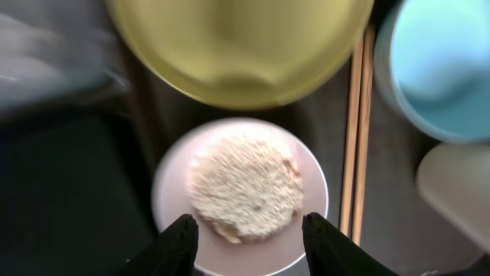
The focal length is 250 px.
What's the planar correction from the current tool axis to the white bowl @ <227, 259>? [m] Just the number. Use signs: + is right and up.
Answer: (-0.015, -0.098)
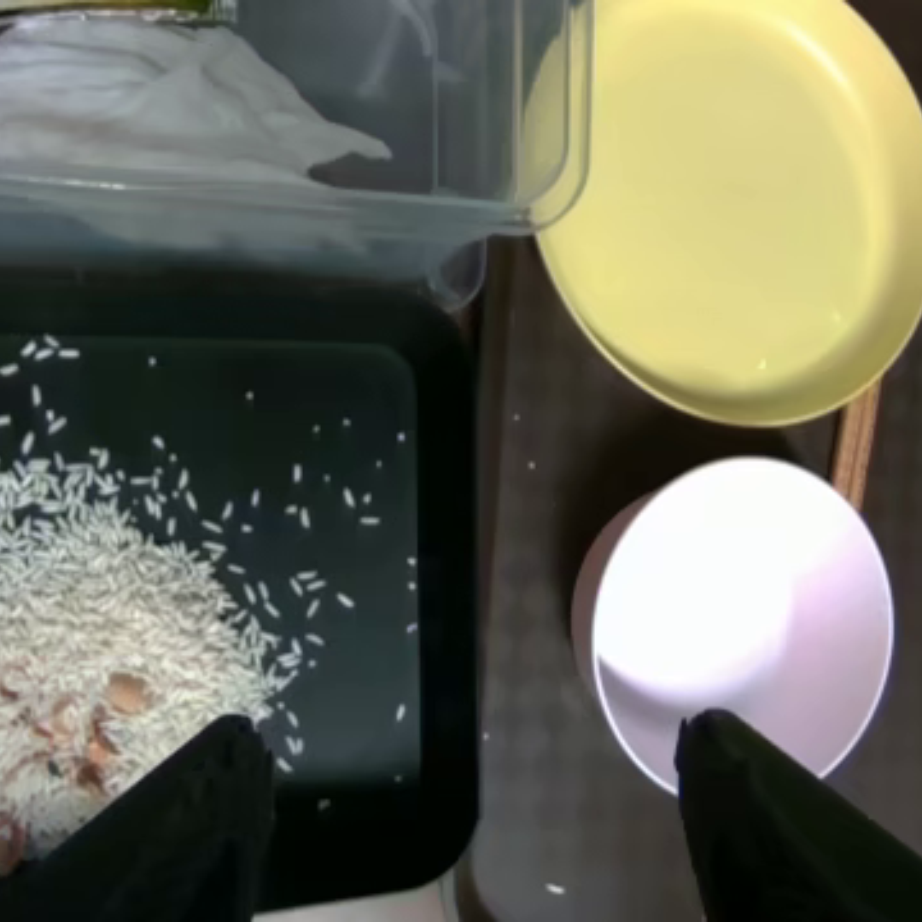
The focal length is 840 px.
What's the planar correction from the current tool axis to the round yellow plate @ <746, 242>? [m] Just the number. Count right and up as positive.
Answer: (+0.116, +0.003)
